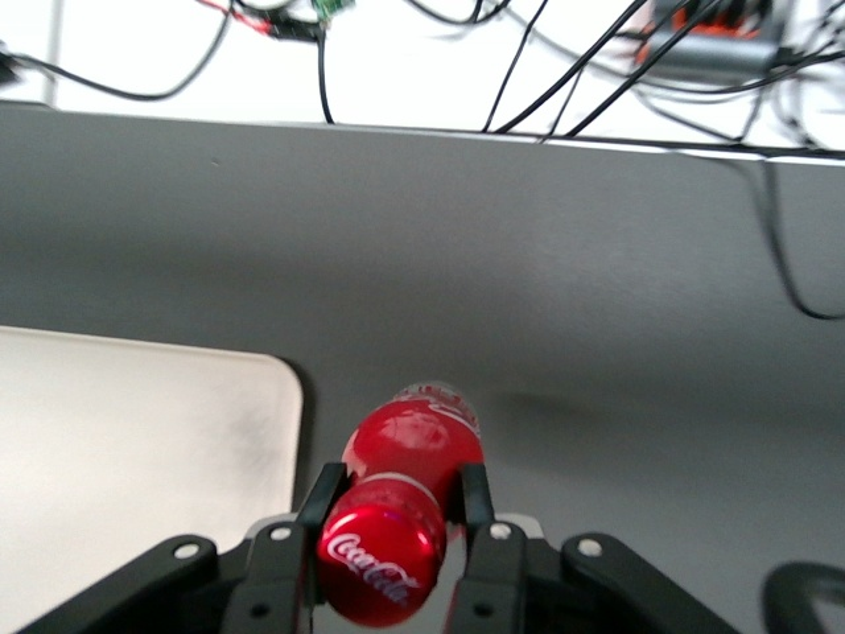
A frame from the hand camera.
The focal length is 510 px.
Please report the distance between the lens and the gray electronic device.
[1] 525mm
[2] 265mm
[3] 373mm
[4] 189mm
3
